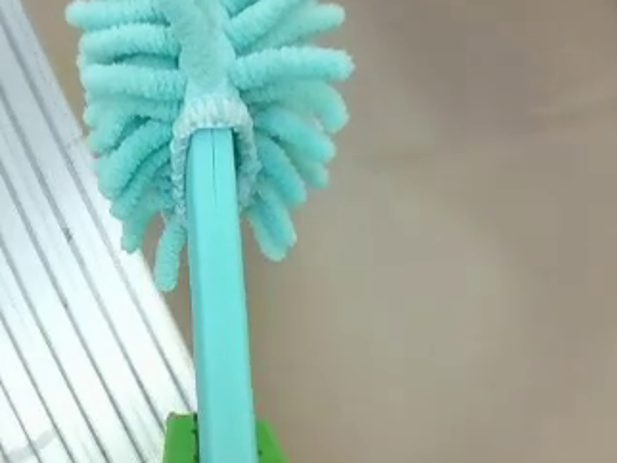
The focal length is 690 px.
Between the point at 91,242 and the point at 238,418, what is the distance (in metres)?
0.51

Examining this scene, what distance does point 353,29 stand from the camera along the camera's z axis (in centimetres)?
46.2

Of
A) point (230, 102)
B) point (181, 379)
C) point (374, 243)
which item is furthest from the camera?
point (181, 379)

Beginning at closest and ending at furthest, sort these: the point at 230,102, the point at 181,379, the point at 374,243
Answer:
the point at 230,102, the point at 374,243, the point at 181,379

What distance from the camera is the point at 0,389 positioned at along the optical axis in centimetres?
57.5

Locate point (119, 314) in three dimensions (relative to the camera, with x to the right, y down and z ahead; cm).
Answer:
(-16.4, 7.3, 58.5)

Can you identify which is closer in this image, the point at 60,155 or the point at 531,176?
the point at 531,176

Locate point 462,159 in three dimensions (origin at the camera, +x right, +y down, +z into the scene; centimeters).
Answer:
(10.6, -4.9, 46.3)

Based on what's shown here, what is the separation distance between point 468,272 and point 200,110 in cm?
35.7

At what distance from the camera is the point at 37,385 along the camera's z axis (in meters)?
0.58

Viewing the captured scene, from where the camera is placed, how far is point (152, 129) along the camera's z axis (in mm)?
145

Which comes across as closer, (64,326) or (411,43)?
(411,43)

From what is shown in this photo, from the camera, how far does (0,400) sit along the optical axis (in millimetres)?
574

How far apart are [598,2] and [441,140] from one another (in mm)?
171

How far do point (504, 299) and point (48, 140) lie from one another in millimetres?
410

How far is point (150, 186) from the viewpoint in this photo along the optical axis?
0.15 meters

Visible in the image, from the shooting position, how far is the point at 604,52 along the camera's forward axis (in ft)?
1.55

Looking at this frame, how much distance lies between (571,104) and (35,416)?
0.52 metres

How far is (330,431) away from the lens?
0.45m

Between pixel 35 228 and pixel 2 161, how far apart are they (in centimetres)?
7.1

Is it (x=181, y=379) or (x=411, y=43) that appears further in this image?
(x=181, y=379)

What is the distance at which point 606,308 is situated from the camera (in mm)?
466

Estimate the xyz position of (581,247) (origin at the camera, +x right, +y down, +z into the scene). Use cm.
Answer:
(19.5, 1.0, 46.6)
